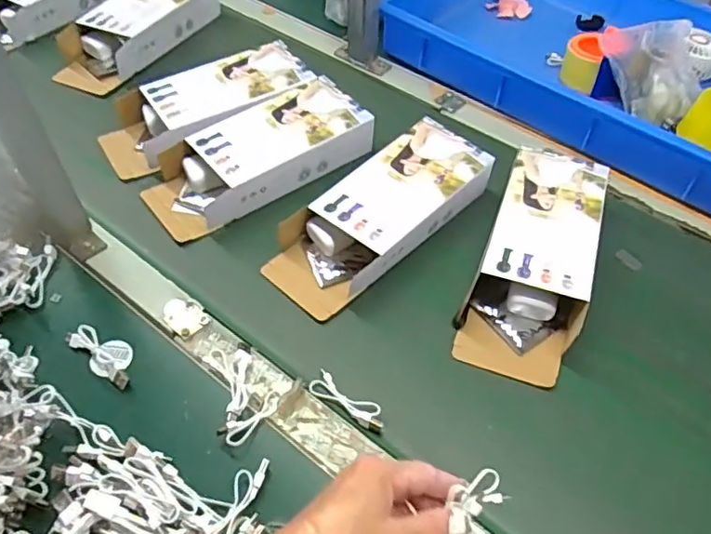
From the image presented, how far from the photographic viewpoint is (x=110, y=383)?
486 millimetres

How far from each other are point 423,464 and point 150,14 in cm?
69.9

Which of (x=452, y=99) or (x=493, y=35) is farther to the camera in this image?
(x=493, y=35)

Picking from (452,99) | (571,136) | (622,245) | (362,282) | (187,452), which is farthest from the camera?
(452,99)

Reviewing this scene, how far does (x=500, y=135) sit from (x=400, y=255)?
254 mm

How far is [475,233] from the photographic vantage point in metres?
0.604

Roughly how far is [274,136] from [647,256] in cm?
41.2

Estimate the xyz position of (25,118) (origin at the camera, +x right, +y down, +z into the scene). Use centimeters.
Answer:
(-29.1, -13.1, 51.0)

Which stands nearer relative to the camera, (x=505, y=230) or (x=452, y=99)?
(x=505, y=230)

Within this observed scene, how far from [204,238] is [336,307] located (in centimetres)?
16.6

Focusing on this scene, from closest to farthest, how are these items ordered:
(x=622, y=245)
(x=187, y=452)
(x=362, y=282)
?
(x=187, y=452) < (x=362, y=282) < (x=622, y=245)

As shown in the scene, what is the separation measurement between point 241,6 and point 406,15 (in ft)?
0.982

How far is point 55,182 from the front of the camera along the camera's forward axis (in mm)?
549

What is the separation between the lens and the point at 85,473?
1.396 ft

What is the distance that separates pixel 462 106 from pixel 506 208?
0.236 meters

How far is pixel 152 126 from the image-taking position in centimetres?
66.8

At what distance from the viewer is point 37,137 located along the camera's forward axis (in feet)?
1.727

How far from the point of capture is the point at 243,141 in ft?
2.010

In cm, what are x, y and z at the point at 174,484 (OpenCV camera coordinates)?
(-13.3, 15.9, 42.0)

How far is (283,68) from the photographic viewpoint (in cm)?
69.2

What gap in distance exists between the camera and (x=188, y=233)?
0.593 m

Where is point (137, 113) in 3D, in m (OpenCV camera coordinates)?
(-0.260, -0.183, 0.684)

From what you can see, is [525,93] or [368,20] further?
[368,20]
